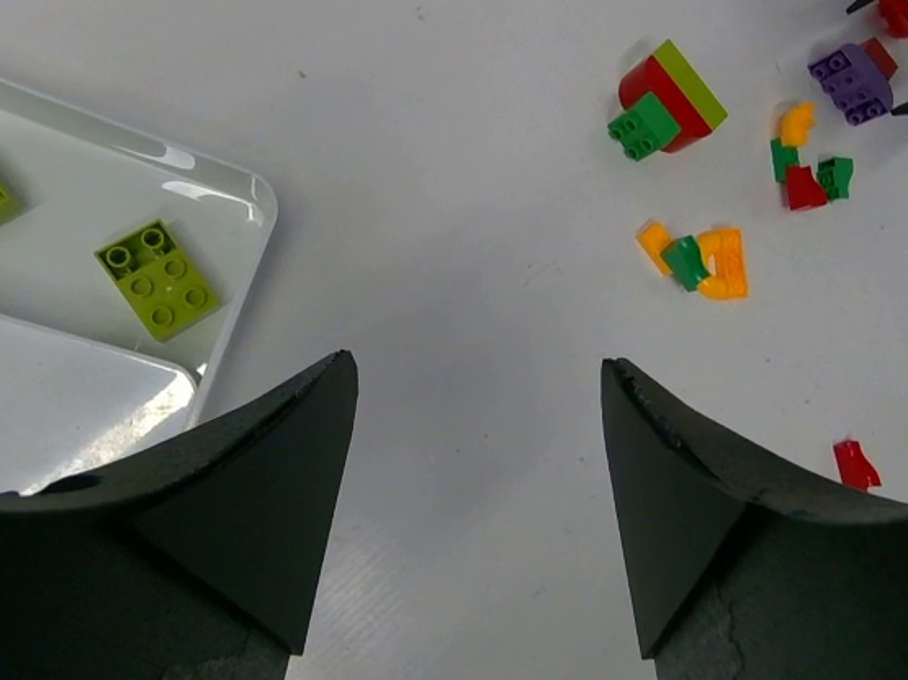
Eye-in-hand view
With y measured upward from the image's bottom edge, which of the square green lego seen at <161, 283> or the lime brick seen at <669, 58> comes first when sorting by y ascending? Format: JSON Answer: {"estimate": "the square green lego"}
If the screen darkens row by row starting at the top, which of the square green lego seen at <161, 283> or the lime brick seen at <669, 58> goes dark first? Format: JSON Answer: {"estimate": "the lime brick"}
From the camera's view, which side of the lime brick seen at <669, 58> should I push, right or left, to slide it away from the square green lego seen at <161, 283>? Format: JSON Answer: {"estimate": "left"}
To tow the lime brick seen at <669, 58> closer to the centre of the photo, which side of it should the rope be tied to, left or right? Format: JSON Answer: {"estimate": "left"}
